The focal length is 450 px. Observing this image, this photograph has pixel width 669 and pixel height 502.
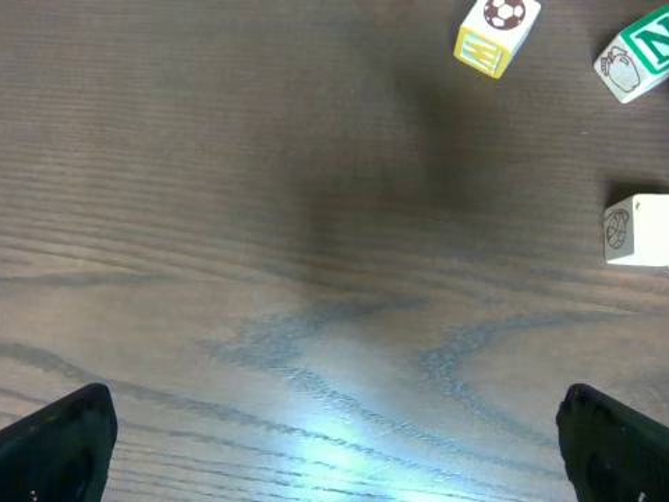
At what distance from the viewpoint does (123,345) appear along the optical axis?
260 millimetres

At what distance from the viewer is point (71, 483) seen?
0.278ft

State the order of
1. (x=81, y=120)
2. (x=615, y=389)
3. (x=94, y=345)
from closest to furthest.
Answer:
(x=615, y=389), (x=94, y=345), (x=81, y=120)

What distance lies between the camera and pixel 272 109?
27.1 cm

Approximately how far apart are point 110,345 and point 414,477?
18.5 centimetres

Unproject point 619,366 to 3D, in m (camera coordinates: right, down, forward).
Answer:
(0.145, 0.059, 0.230)

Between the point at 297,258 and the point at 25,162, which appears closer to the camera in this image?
the point at 297,258

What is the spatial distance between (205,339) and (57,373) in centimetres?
9.2

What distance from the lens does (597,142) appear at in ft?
0.810

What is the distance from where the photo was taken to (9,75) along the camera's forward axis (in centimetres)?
29.5

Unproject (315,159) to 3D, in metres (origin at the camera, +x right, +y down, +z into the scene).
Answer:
(-0.011, -0.053, 0.263)

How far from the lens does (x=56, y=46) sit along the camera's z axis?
0.967 feet

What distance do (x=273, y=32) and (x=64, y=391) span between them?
248 millimetres

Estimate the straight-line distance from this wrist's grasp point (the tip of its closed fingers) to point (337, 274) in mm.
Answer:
158

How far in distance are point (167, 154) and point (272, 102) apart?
7.1cm

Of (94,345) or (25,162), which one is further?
(25,162)

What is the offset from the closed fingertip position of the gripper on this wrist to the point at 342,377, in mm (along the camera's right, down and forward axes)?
(6, 34, 149)

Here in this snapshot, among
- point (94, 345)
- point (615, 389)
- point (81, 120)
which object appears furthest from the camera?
point (81, 120)

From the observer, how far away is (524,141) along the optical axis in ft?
0.825

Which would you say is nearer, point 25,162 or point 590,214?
point 590,214

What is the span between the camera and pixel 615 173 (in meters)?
0.243

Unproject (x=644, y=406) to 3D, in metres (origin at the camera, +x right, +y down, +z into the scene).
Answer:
(0.156, 0.078, 0.226)

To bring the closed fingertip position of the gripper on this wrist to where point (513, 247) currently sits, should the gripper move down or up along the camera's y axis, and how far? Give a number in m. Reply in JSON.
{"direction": "up", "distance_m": 0.036}

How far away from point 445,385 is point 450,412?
1.4cm

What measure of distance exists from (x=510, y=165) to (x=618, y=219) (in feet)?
0.197

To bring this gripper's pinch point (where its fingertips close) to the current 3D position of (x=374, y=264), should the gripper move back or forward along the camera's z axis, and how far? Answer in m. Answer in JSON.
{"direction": "forward", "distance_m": 0.156}

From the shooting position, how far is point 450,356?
0.785 ft
